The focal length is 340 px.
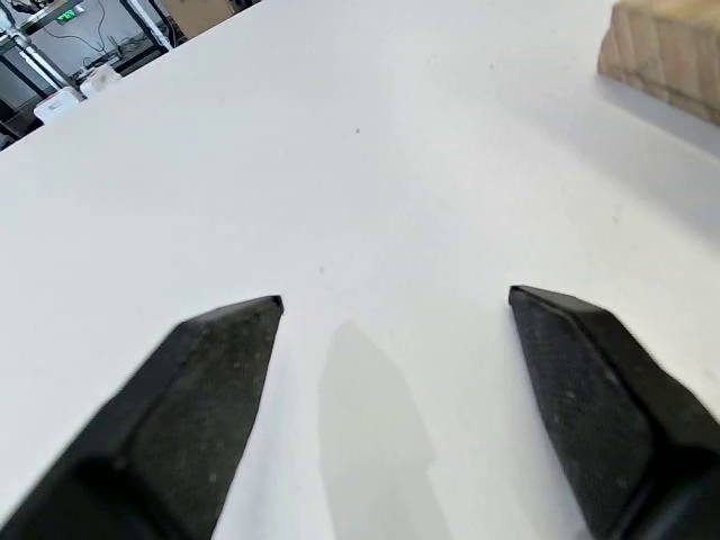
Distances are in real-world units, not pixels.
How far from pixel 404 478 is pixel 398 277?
0.063 meters

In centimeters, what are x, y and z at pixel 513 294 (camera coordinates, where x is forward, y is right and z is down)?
(10.1, 4.1, 0.2)

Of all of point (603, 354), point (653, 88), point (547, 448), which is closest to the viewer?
point (603, 354)

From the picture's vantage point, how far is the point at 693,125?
0.124 m

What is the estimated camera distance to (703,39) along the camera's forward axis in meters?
0.106

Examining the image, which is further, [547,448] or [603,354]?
[547,448]

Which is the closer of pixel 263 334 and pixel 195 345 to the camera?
pixel 195 345

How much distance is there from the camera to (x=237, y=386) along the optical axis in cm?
7.6

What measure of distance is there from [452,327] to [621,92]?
0.130 m

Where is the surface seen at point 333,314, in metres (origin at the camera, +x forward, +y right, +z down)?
(0.120, -0.014, 0.009)

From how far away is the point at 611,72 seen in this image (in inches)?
5.89

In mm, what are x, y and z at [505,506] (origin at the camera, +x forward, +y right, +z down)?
(77, 30, 49)

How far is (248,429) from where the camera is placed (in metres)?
0.079

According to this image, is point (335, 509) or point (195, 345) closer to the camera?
point (195, 345)

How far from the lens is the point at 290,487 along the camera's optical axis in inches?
3.61

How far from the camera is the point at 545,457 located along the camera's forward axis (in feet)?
0.263

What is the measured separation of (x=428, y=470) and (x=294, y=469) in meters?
0.037

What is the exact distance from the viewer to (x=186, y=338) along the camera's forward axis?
0.064 meters

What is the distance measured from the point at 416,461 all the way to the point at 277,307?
0.181ft

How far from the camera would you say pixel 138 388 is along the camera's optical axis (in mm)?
56

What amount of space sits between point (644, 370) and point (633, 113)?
0.426ft

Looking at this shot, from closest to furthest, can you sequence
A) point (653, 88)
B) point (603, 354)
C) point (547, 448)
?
point (603, 354)
point (547, 448)
point (653, 88)
